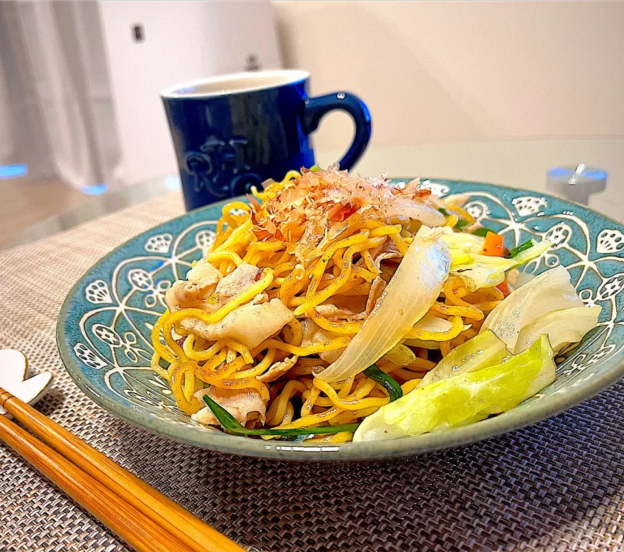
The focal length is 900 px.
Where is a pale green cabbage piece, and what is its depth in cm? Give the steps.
Location: (464, 398)
Opposite edges: (353, 439), (554, 362)
Span in the image = sqrt((554 - 353)^2 + (439 - 362)^2) = 215 px
Actual span: about 7.1 cm
Distance from the camera = focal length * actual span / span in the image = 900 * 7.1 / 215 = 29.7 cm
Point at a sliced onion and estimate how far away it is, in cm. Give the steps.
Location: (397, 304)
Opposite edges: (338, 380), (441, 230)
Span in the image = sqrt((441 - 338)^2 + (380 - 230)^2) = 182 px
Actual span: about 6.7 cm
Distance from the camera = focal length * actual span / span in the image = 900 * 6.7 / 182 = 33.1 cm
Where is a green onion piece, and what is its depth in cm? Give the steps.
Location: (276, 432)
Opposite edges: (215, 416), (353, 431)
Span in the image = sqrt((353 - 215)^2 + (431 - 416)^2) = 139 px
Actual span: about 4.8 cm
Distance from the camera = focal length * actual span / span in the image = 900 * 4.8 / 139 = 31.1 cm
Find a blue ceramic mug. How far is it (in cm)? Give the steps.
Location: (251, 131)
Opposite edges: (175, 144), (366, 109)
Span in the image = sqrt((366 - 175)^2 + (144 - 109)^2) = 194 px
Actual span: about 10.2 cm
Distance from the camera = focal length * actual span / span in the image = 900 * 10.2 / 194 = 47.3 cm
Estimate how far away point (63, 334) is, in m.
0.34
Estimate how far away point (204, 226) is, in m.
0.46
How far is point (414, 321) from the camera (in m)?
0.33
